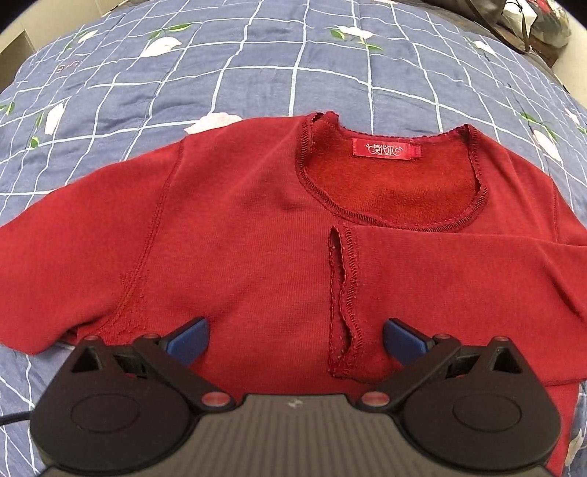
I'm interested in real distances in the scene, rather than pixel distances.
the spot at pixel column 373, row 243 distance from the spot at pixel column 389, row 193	0.043 m.
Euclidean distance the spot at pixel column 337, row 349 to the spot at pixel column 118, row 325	0.129 m.
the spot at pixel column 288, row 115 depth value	0.191 m.
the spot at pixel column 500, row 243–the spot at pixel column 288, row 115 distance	0.190 m.
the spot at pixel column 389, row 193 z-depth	0.175 m.
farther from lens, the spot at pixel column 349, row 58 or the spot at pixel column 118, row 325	The spot at pixel column 349, row 58.
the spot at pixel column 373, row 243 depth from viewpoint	0.158 m.
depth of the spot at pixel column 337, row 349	0.136 m.
